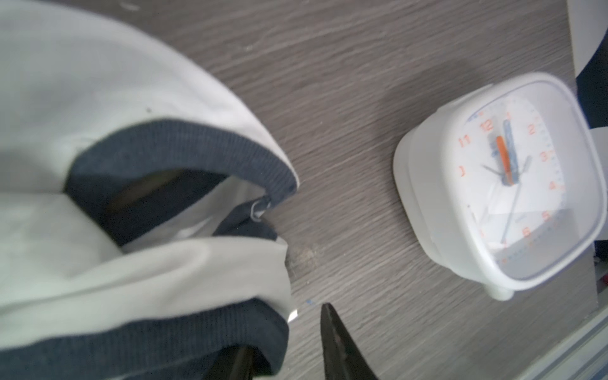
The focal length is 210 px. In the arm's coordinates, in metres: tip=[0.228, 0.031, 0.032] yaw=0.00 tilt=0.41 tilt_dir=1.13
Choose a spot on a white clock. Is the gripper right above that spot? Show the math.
White clock: at (499, 184)
Spot straight below the gripper: (283, 285)
Offset right in the picture ≈ 0.106 m
Offset up in the picture ≈ 0.052 m
Picture right, in the arm's axes = (cos(yaw), sin(yaw)) = (cos(0.00), sin(0.00)) = (1.000, 0.000)
Picture up, in the arm's axes = (-sin(yaw), cos(yaw)) = (0.000, 1.000)
Move = offset right · picture right + offset up · picture up = 0.106 · (1.000, 0.000) + 0.052 · (0.000, 1.000) = (0.106, 0.052) m
New position = tip + move = (0.228, 0.031) + (0.106, 0.052) = (0.334, 0.083) m
Length of the move = √(0.106² + 0.052²) = 0.118 m
Lined up (within 0.02 m)? 0.118 ≥ 0.02, so no
